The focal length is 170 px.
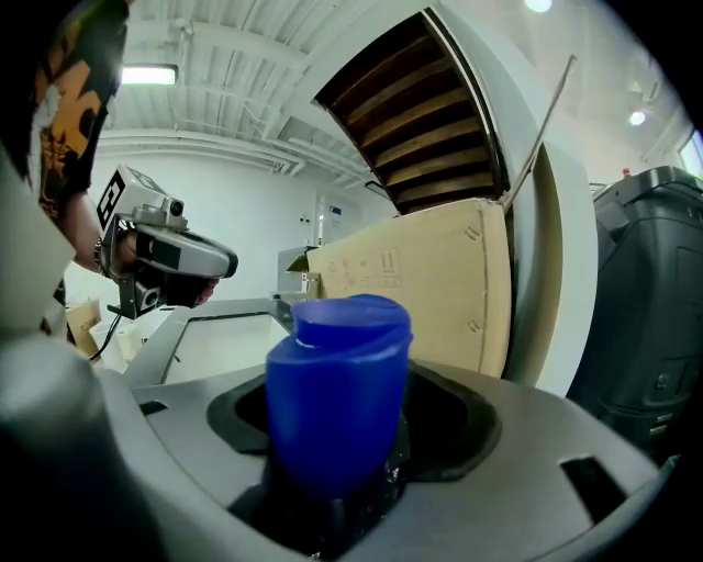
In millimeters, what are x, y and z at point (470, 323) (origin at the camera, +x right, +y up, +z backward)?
(162, -61, -193)

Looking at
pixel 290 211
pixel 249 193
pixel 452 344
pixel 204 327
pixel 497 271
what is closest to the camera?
pixel 497 271

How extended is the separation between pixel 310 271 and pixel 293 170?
2564mm

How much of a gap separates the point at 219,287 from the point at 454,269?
2.58 metres

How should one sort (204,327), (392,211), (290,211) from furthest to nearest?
(392,211) → (290,211) → (204,327)

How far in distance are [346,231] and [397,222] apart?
312.5 cm

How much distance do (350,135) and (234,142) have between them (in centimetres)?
149.5

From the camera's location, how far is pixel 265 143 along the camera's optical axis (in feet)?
6.03

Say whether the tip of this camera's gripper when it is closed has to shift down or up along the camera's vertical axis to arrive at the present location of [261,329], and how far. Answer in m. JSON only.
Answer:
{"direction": "down", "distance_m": 0.161}

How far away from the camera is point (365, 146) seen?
5.087 ft

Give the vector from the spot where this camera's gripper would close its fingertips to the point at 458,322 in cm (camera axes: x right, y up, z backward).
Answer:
(15.7, -0.9, -9.8)

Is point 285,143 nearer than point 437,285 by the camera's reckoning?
No

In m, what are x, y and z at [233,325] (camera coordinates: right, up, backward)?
(-0.455, -0.182, -0.548)

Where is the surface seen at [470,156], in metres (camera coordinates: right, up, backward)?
(1.119, 1.146, -1.144)

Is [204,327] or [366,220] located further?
[366,220]

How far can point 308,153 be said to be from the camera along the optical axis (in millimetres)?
1985

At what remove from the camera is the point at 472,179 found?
133.4 cm

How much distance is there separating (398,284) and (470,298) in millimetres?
114

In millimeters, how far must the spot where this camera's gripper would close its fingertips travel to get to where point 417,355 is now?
211

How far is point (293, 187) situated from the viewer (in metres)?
2.49

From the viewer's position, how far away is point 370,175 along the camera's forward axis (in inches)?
103.08

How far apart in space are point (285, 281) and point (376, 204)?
2894mm

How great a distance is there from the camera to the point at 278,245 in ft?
7.97

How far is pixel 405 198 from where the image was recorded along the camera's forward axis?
1952mm

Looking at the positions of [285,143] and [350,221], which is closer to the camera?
[285,143]

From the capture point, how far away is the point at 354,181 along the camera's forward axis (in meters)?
2.85

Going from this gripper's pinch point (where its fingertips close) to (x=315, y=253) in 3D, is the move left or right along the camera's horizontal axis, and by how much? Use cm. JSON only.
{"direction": "left", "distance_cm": 10.3}
